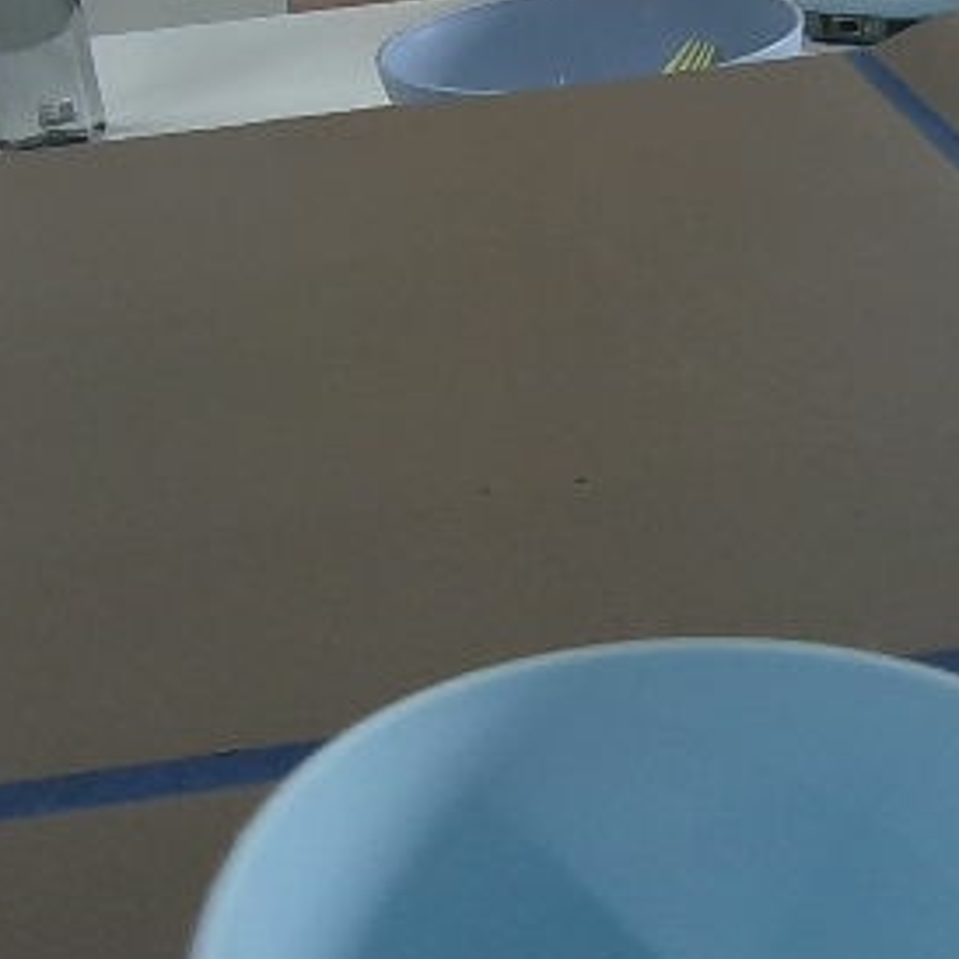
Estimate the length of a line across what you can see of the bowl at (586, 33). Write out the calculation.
Physical span: about 19.7 cm
Edges: (379, 57), (796, 8)
Span in the image = sqrt((796 - 379)^2 + (57 - 8)^2) = 420 px
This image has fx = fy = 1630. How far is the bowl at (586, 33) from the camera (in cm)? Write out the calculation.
Depth = focal length * physical span / span in the image = 1630 * 19.7 / 420 = 76.5 cm
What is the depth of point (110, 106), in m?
1.083
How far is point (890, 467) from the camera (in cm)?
35.2
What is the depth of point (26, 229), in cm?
55.1
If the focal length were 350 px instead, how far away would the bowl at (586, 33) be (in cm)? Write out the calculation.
Depth = focal length * physical span / span in the image = 350 * 19.7 / 420 = 16.4 cm
